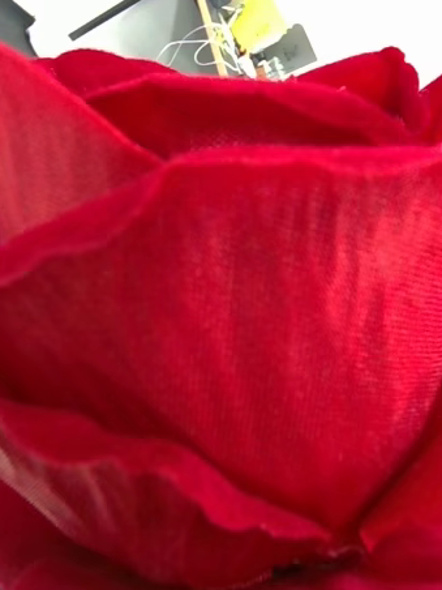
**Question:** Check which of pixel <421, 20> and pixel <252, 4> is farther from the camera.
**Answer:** pixel <421, 20>

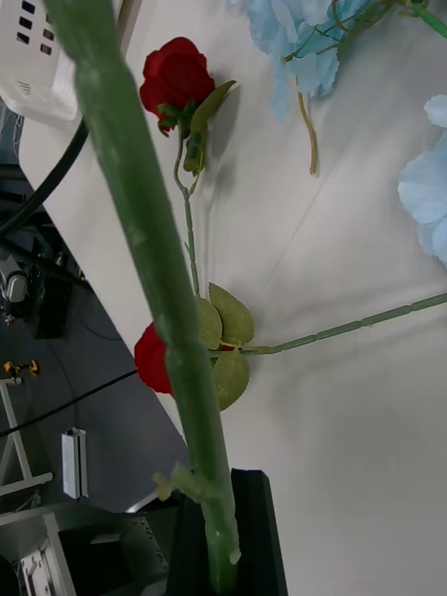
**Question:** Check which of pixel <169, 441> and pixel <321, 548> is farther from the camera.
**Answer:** pixel <169, 441>

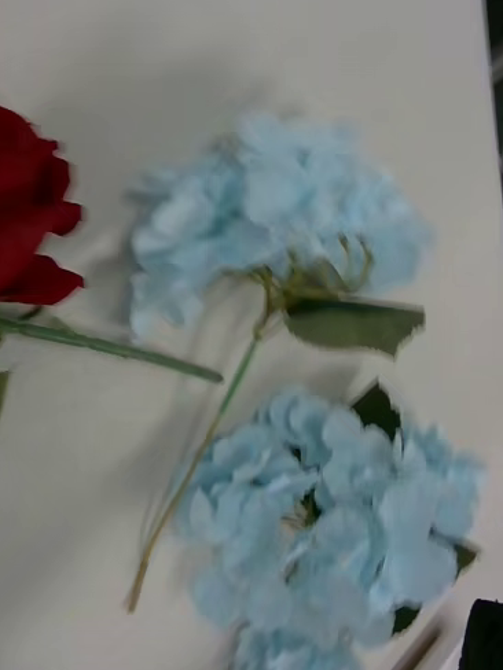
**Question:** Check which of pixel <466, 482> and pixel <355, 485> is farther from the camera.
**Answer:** pixel <466, 482>

